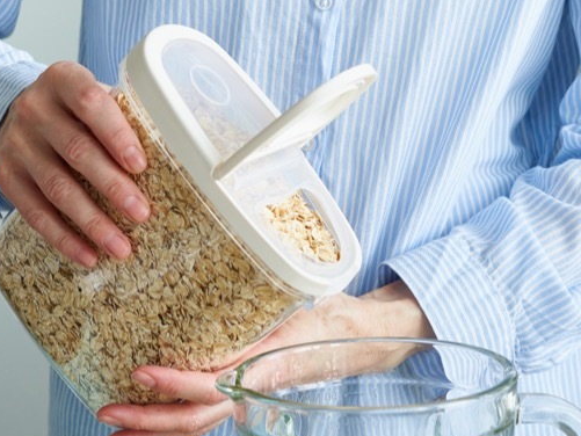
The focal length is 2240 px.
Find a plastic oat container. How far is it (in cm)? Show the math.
Position in the image: (193, 231)
Edges: (67, 382), (354, 67)
Size in pixels = sqrt((354 - 67)^2 + (382 - 67)^2) = 426 px
Actual size: about 22.2 cm
Distance = focal length * actual size / size in pixels = 2240 * 22.2 / 426 = 116.7 cm
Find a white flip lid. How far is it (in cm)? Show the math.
Position in the image: (246, 147)
Edges: (154, 31), (349, 282)
Size in pixels = sqrt((349 - 154)^2 + (282 - 31)^2) = 318 px
Actual size: about 16.1 cm
Distance = focal length * actual size / size in pixels = 2240 * 16.1 / 318 = 113.4 cm
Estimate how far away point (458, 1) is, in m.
1.48
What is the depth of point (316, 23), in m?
1.47
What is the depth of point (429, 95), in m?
1.50
